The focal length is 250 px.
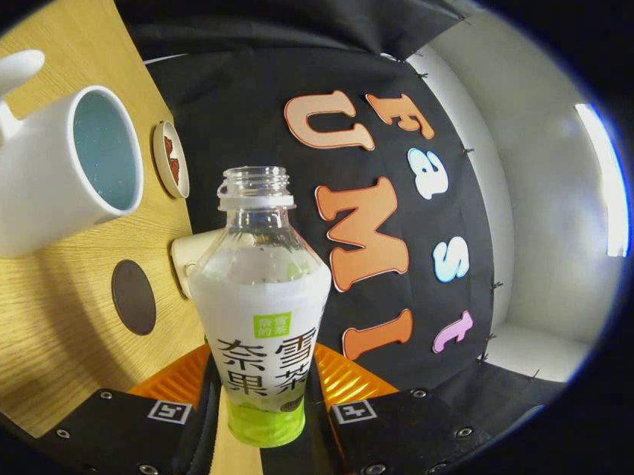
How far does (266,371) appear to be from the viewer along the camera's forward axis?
0.088 m

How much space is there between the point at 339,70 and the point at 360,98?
0.185m

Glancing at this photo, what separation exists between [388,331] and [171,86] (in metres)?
1.227

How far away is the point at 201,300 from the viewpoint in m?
0.079

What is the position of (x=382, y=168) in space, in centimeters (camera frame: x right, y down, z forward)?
(23.1, -26.6, 80.2)

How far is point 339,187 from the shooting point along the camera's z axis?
733mm

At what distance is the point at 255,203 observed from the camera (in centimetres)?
8.5

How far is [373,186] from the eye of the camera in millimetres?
770

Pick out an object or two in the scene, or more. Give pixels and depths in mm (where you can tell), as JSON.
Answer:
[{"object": "white mug", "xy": [38, 172]}, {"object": "clear plastic juice bottle", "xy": [262, 312]}, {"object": "dark brown round disc", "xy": [134, 297], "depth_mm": 160}, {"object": "wooden table", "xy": [23, 335]}]

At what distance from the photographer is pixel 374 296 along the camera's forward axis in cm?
75.3

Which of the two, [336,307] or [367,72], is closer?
[336,307]

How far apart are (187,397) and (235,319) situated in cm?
4.8

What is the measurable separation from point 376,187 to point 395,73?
82.2 centimetres

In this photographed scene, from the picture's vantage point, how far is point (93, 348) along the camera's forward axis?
0.085 metres

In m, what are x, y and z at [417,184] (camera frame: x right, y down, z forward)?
(0.383, -0.219, 0.857)

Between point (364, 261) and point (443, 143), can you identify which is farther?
point (443, 143)

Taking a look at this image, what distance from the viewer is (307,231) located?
692 mm

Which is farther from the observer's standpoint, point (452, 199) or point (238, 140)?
point (452, 199)
